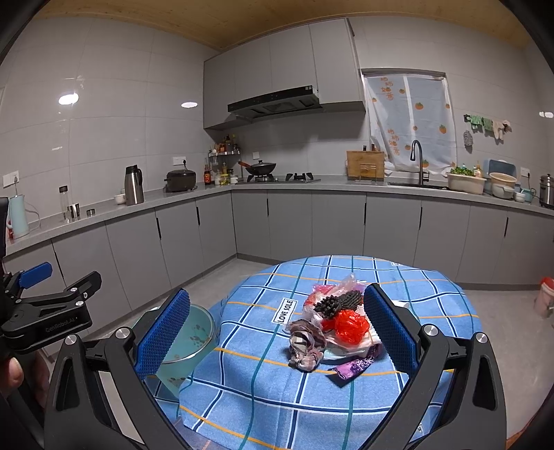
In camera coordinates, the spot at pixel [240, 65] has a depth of 1.85m.
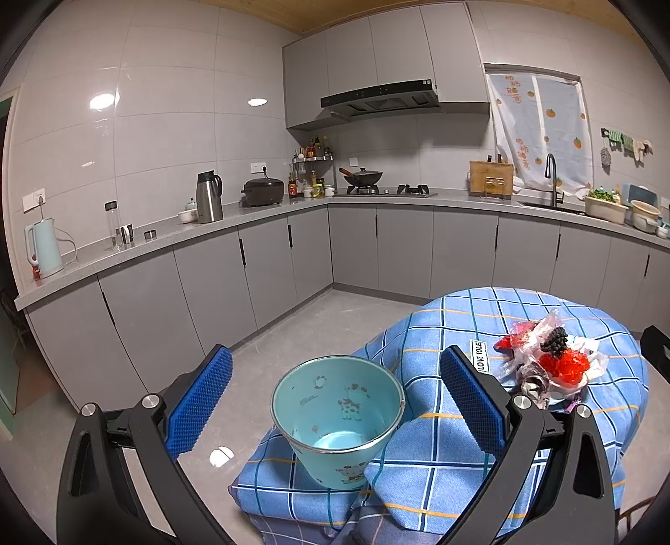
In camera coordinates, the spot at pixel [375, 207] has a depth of 1.76m.
